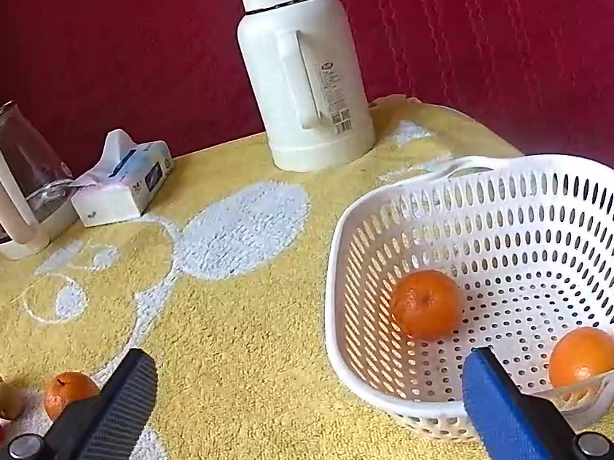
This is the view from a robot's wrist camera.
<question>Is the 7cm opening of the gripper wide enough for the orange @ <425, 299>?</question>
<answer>Yes.</answer>
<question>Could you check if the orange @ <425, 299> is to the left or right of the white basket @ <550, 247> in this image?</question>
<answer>Left.</answer>
